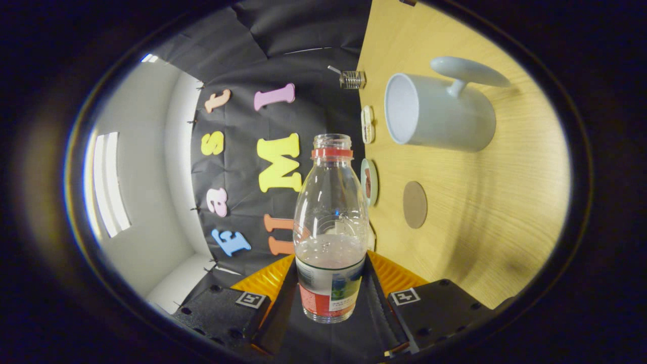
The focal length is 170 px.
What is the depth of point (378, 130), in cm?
50.4
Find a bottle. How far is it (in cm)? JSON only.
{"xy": [331, 213], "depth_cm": 9.9}
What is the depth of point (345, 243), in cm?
9.8
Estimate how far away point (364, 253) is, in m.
0.11
